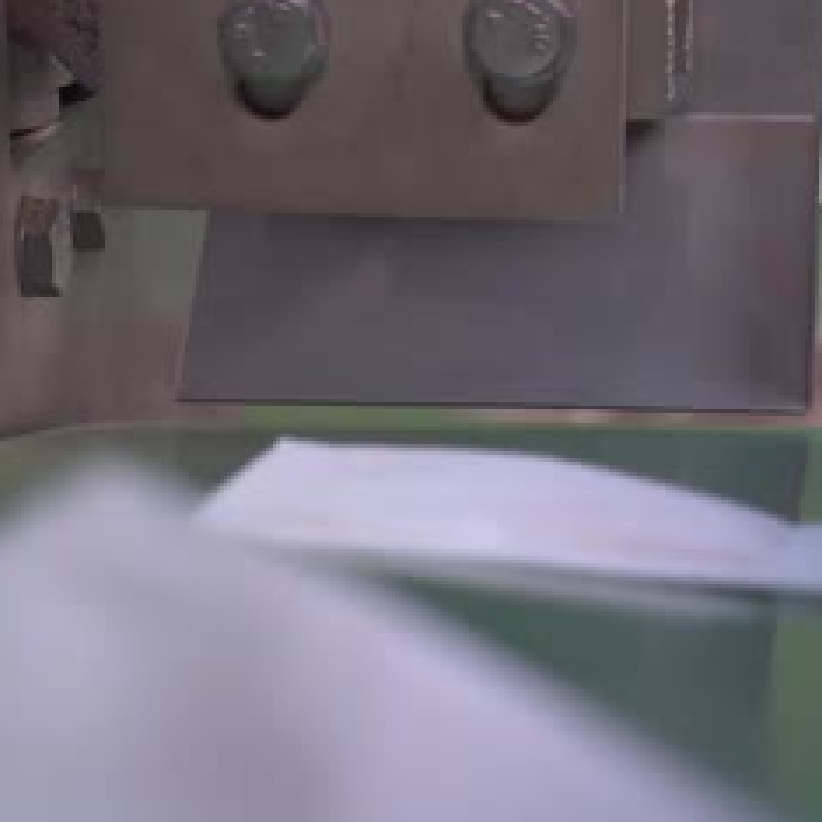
As the crow flies, the stainless steel plate @ (575, 288) to the bolt @ (519, 43) is 3 centimeters.
Looking at the silver screw head @ (274, 40) and the spot at pixel (152, 348), the camera sits closer to the silver screw head @ (274, 40).
Along the camera's viewing axis, the stainless steel plate @ (575, 288) is 32 centimeters out.
